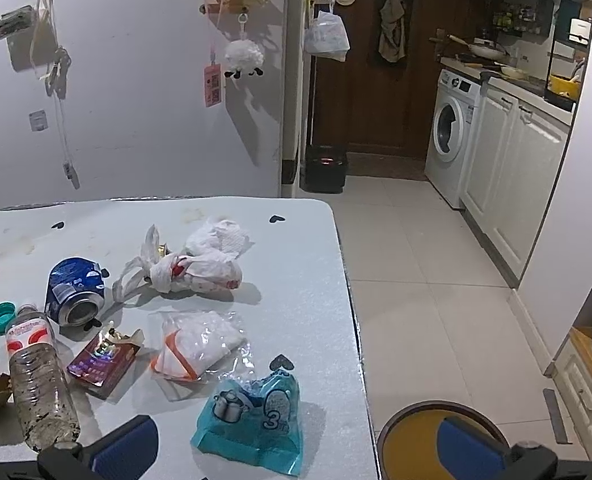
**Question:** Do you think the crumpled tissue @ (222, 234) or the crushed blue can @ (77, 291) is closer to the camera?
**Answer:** the crushed blue can

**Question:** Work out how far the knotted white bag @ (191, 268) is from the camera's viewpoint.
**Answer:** 54 centimetres

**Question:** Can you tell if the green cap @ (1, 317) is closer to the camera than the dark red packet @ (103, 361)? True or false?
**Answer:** false

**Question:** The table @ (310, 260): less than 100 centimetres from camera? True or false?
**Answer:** true

